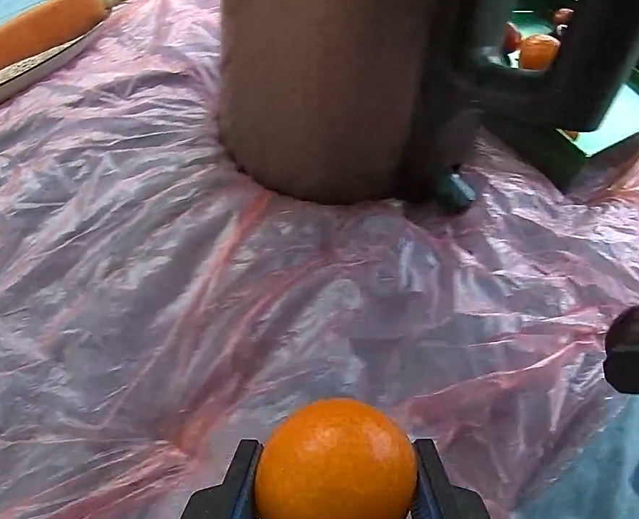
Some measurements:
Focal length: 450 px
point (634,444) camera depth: 15.0 cm
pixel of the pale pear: Pale pear not visible
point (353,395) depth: 15.3 cm
